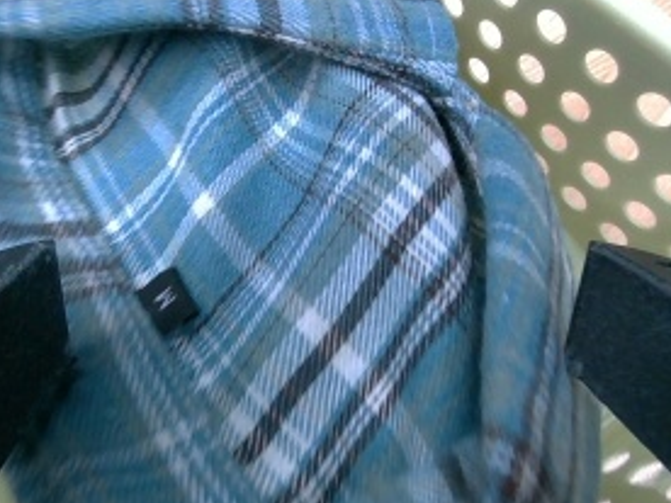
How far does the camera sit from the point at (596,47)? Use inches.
Around 4.8 in
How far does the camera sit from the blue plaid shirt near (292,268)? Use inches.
Around 4.1 in
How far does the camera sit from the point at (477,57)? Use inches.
Around 6.1 in
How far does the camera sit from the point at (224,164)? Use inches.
Around 4.4 in
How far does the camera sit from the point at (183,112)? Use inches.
Around 4.5 in
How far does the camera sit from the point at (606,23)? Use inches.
Around 4.6 in
